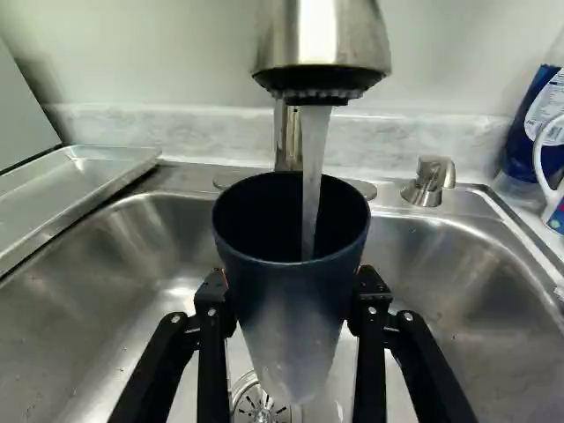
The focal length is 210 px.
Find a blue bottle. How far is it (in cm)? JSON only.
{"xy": [521, 144], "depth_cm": 28.1}
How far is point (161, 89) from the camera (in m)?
0.378
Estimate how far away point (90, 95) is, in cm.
40.4
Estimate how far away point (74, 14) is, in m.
0.322
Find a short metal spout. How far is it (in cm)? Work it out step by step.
Position in the image: (428, 181)
Edge pixels: (418, 205), (445, 157)
Size in pixels = sqrt((445 - 418)^2 + (205 - 157)^2) = 55 px
True size ≈ 7.0 cm
Distance from the camera = focal length * true size / size in pixels = 210 * 7.0 / 55 = 26.7 cm
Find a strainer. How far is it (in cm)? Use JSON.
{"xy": [262, 407], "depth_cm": 30.0}
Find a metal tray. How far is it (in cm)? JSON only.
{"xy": [70, 185], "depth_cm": 35.2}
